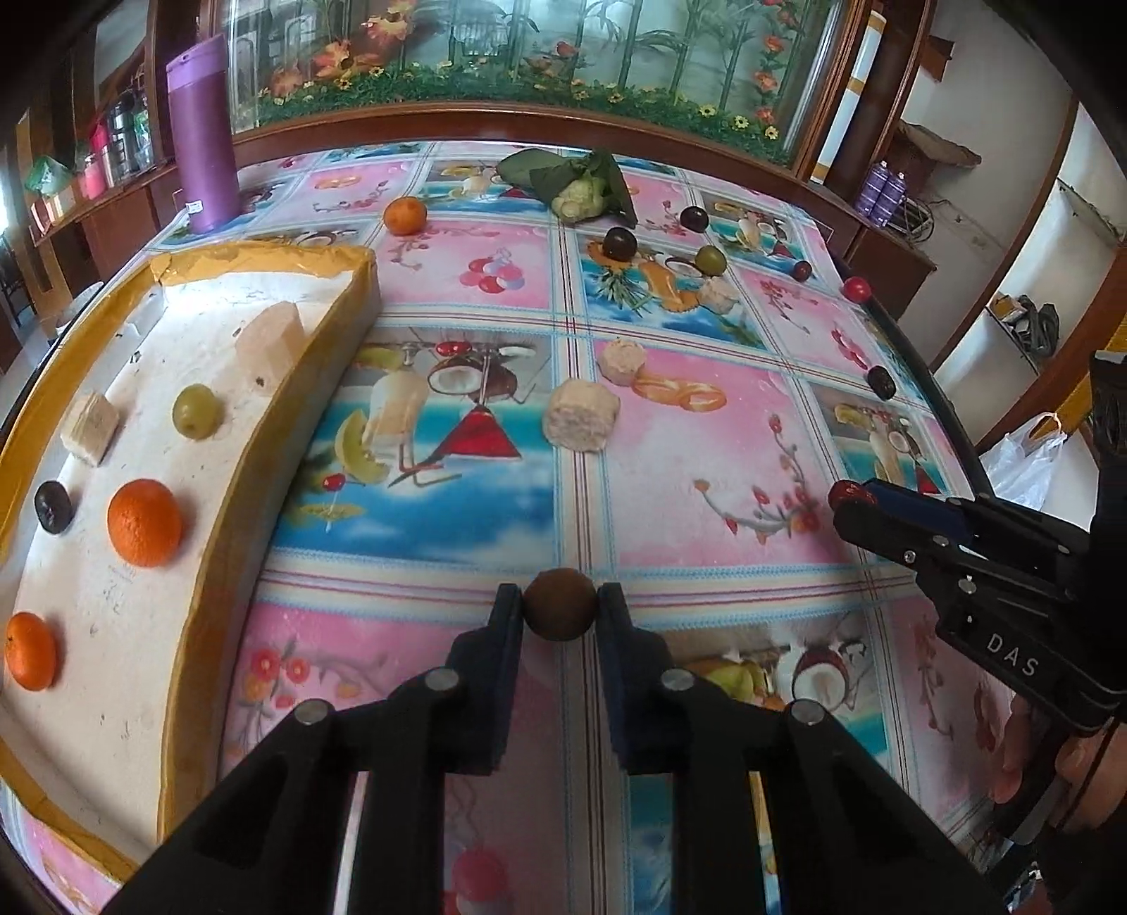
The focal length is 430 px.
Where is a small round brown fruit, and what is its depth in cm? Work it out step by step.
Position in the image: (562, 604)
Edge pixels: (560, 567), (560, 642)
Apparent span = 642 − 567 = 75 px
True span ≈ 2.1 cm
Depth = focal length × true span / apparent span = 430 × 2.1 / 75 = 12.0 cm
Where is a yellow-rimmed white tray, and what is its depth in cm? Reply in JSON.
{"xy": [212, 535], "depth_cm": 9.5}
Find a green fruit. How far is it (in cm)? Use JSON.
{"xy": [194, 412], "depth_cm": 14.1}
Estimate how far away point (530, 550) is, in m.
0.154
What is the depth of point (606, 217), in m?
0.330
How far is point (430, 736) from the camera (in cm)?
6.0
